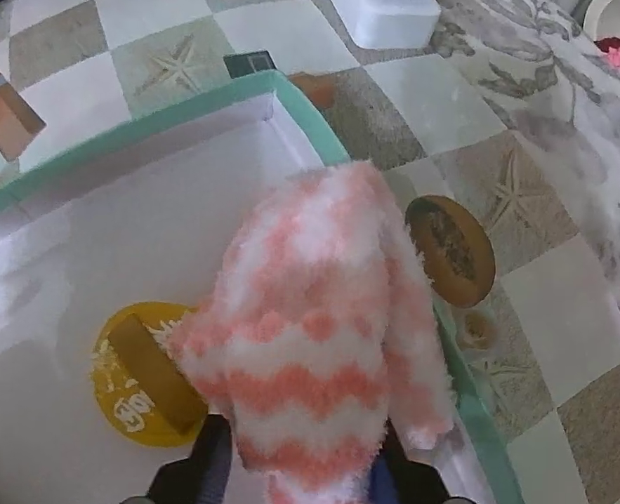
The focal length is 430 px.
<question>Assess if the spot at (359, 154) is at a larger distance from the camera than the yellow disc at (137, 381).</question>
<answer>Yes.</answer>
<question>Tell me the distance between the yellow disc at (137, 381) and the spot at (452, 481). No need to be exact.</question>
<answer>5 inches.</answer>
<question>If you measured straight from the spot at (359, 154) to the spot at (367, 490) with a ruler, what would you get? No need to be exact.</question>
<answer>6 inches.</answer>
